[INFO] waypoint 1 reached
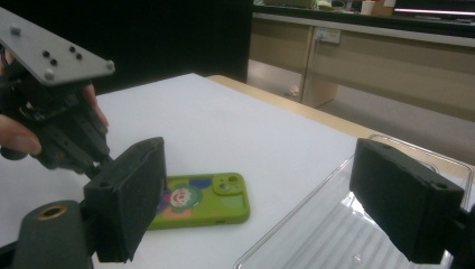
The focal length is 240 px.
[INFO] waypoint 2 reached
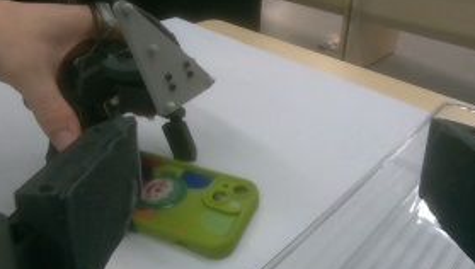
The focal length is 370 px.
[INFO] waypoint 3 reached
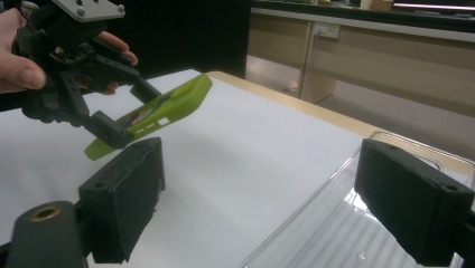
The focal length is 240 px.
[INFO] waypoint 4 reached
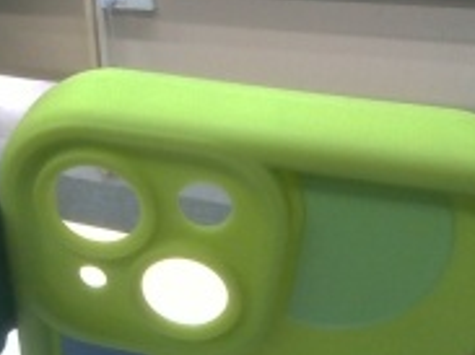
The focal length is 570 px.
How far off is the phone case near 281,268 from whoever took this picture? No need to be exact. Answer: 8 cm
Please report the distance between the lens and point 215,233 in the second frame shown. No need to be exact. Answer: 27 cm
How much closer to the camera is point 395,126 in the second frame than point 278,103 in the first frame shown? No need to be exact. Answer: 20 cm
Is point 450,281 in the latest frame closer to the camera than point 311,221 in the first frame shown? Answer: Yes
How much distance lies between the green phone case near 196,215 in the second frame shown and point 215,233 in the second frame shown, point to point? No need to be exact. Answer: 2 cm
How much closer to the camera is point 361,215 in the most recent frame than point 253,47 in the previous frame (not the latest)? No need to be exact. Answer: 199 cm
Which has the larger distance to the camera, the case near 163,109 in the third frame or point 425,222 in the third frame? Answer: The case near 163,109 in the third frame
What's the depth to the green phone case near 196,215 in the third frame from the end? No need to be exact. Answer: 28 cm
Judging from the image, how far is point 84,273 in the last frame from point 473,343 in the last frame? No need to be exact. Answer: 6 cm
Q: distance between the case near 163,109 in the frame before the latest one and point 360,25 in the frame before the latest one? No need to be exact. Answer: 156 cm
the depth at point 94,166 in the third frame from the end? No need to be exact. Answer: 7 cm
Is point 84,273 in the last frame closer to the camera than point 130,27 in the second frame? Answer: Yes
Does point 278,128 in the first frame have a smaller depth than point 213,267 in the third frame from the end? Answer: No
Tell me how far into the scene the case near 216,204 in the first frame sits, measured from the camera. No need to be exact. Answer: 28 cm
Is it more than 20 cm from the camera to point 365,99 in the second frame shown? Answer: Yes
